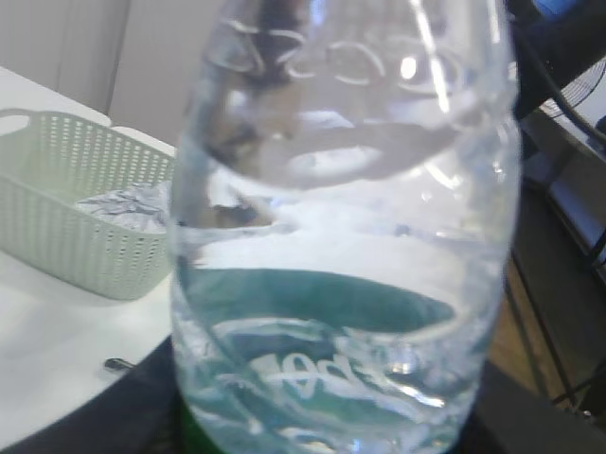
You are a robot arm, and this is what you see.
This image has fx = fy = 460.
Q1. What's the depth to the spot at pixel (532, 350)? A rough figure will do.
A1. Roughly 199cm from the viewpoint.

Q2. Determine whether the spot at pixel (53, 69) is located at a distance greater than 300cm from the camera. Answer yes or no.
A2. No.

Q3. What distance is the spot at pixel (28, 43) from the camera at? A rough figure will do.
A3. It's about 134cm away.

Q4. Looking at this photo, what's the depth of the spot at pixel (15, 273)? A rough figure will do.
A4. Estimated at 42cm.

